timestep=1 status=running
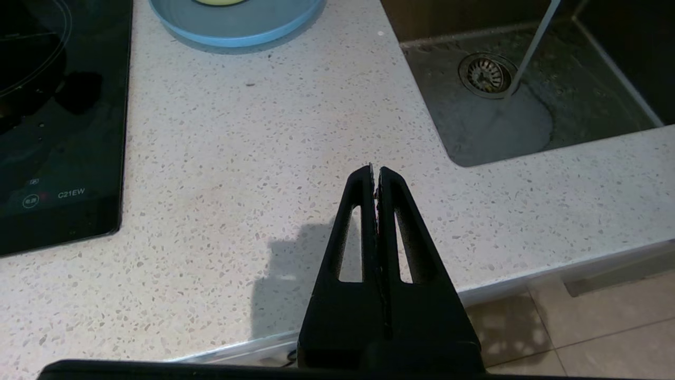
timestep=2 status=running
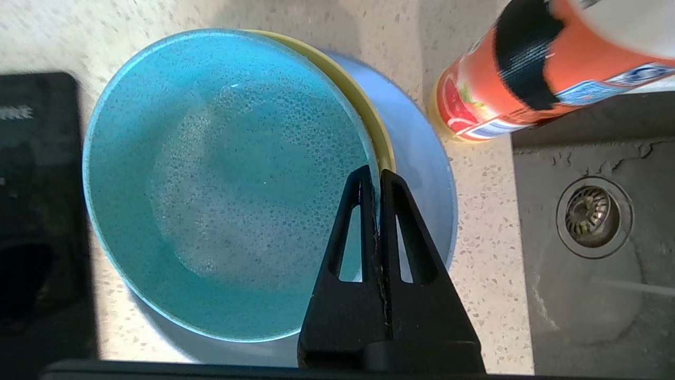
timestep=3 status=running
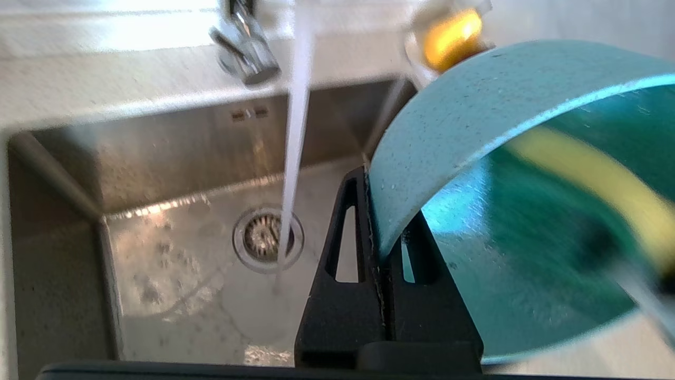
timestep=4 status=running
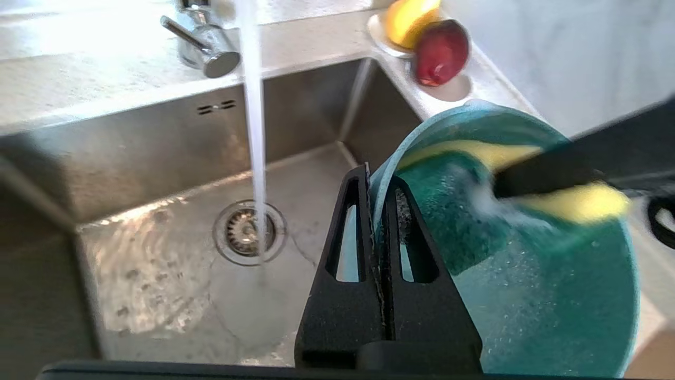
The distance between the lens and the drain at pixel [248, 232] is 23.6 inches.
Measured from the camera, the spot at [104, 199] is 19.4 inches away.
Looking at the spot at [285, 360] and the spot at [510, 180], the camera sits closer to the spot at [510, 180].
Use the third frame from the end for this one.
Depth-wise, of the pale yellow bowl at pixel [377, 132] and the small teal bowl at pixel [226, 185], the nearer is the pale yellow bowl.
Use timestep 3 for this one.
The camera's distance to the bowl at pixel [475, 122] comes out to 3.3 inches.
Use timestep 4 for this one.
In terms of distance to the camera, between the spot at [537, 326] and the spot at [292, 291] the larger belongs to the spot at [292, 291].
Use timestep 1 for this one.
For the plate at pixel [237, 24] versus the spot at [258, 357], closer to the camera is the spot at [258, 357].
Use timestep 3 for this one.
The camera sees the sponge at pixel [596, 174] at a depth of 5.6 inches.
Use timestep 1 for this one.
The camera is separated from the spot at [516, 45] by 27.7 inches.
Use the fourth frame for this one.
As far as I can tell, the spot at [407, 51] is 20.9 inches from the camera.
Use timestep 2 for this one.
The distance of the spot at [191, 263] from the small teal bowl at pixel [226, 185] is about 1.8 inches.
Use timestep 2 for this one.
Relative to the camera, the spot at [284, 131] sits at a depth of 6.9 inches.
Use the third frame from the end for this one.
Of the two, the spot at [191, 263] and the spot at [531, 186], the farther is the spot at [531, 186].
